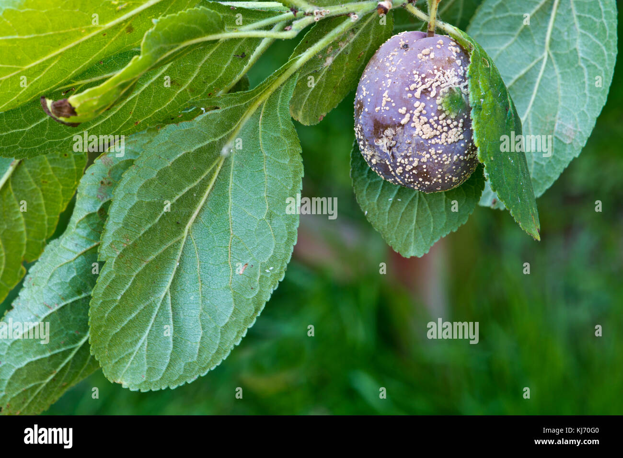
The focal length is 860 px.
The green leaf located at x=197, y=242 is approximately 0.047 m in width.
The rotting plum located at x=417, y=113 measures 0.028 m across.
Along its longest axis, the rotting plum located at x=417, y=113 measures 0.039 m.
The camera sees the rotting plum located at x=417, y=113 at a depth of 0.207 m.
